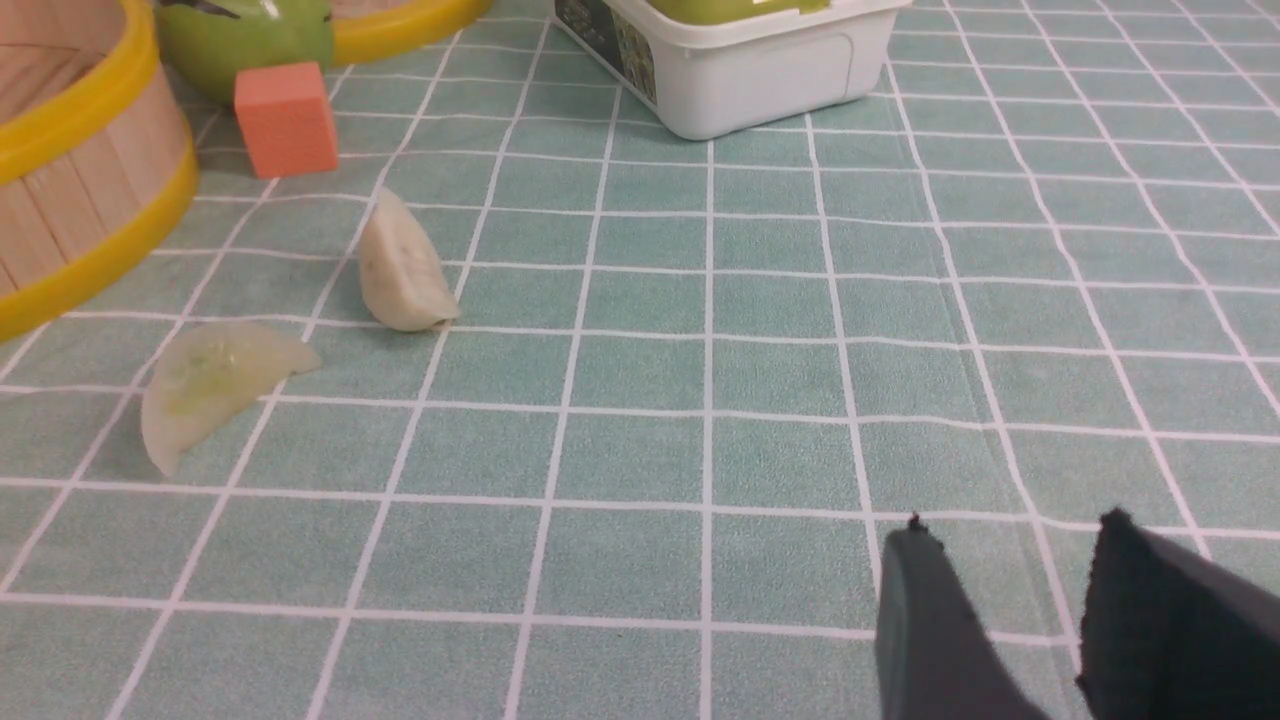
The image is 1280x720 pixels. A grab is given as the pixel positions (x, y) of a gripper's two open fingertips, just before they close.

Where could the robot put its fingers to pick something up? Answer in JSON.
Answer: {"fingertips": [[295, 305], [496, 255]]}

